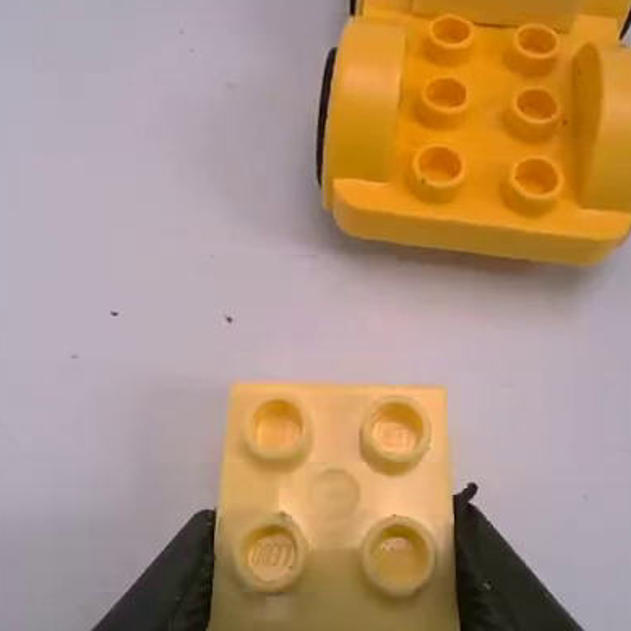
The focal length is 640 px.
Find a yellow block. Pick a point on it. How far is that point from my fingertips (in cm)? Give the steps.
Where the fingertips would meet: pixel (335, 542), depth ≈ 9.5 cm
Yellow block: pixel (334, 575), depth ≈ 8.3 cm
Forward = object depth - fingertip depth = 8.3 - 9.5 = -1.2 cm
Right of the fingertips ≈ 0.0 cm
Down from the fingertips ≈ 0.0 cm
Total distance = sqrt(forward^2 + right^2 + down^2) = sqrt((-1.2)^2 + 0.0^2 + 0.0^2) = 1.2 cm
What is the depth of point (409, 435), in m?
0.093
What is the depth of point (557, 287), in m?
0.124
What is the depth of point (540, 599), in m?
0.065
